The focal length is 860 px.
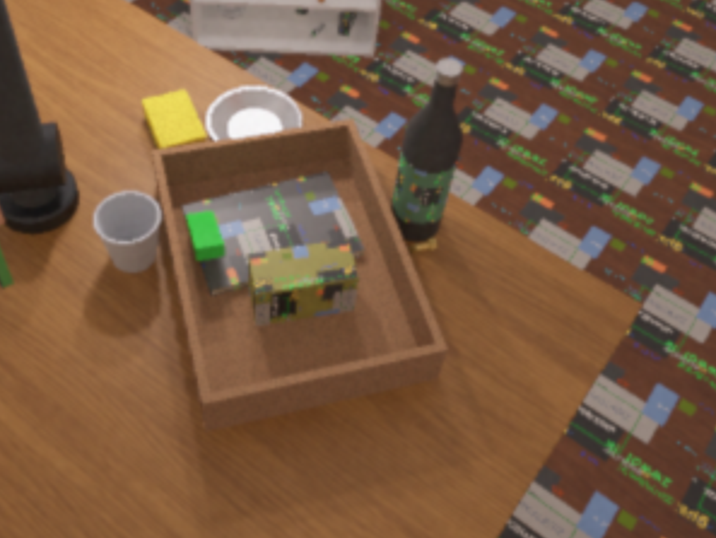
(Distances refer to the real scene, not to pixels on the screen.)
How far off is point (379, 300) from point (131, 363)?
13.27 inches

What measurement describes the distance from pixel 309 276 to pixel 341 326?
9.4 cm

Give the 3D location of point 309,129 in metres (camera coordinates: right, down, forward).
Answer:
(-0.072, -0.206, 1.246)

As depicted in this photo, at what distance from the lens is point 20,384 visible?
1.059 m

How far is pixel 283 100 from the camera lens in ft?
4.440

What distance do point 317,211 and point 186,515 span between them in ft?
1.498

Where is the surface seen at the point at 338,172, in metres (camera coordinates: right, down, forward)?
(-0.031, -0.148, 1.298)

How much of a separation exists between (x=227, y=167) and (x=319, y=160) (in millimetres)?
143

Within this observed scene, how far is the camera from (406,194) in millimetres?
1167

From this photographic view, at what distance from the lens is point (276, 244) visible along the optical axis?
119.4 cm

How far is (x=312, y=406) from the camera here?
1078 millimetres

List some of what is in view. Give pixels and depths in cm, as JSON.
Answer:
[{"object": "book", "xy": [273, 225], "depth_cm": 121.3}, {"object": "bottle", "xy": [427, 158], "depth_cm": 109.4}, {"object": "sponge", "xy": [172, 119], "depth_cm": 128.4}, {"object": "cup", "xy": [128, 225], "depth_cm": 117.7}]

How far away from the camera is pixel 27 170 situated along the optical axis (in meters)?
1.100

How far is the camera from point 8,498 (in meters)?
0.981

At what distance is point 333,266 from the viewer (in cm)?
110.3
